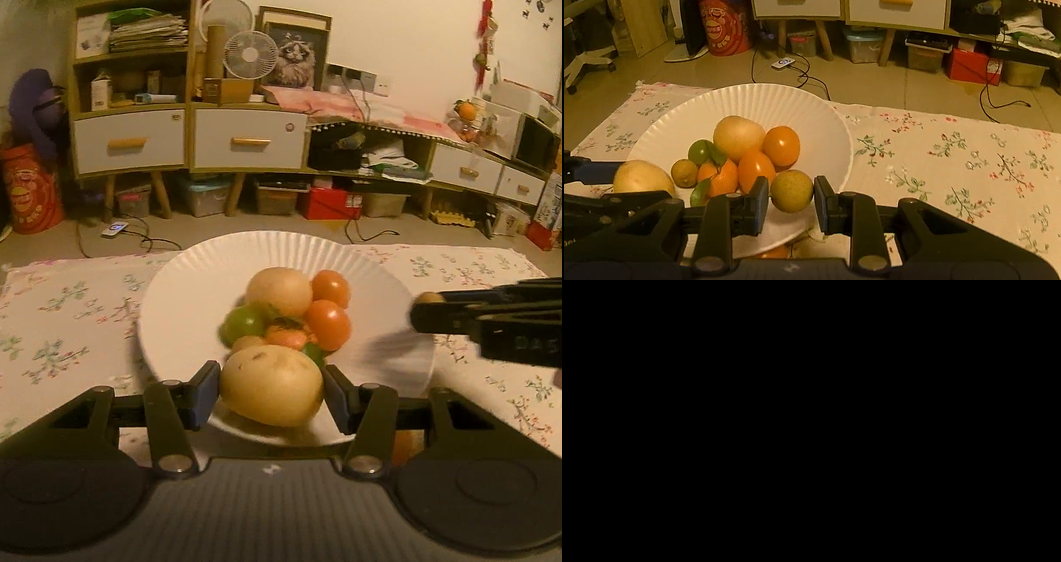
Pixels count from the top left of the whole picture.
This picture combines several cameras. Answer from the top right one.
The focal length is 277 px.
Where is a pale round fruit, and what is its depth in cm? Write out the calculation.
Position in the image: (739, 138)
Endpoints: (713, 131), (761, 147)
Span in pixels = √((761 − 713)² + (147 − 131)²) = 51 px
True span ≈ 4.7 cm
Distance = focal length × true span ÷ span in pixels = 277 × 4.7 ÷ 51 = 25.5 cm
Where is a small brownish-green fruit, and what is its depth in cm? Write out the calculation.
Position in the image: (791, 190)
Endpoints: (791, 169), (791, 213)
Span in pixels = 213 − 169 = 44 px
True span ≈ 2.4 cm
Distance = focal length × true span ÷ span in pixels = 277 × 2.4 ÷ 44 = 15.1 cm
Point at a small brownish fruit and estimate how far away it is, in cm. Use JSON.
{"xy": [684, 172], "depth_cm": 23.1}
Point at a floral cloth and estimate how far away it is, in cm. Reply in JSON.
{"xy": [960, 164], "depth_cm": 23.6}
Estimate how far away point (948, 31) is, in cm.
85.8
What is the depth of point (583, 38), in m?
1.499
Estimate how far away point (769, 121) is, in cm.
29.7
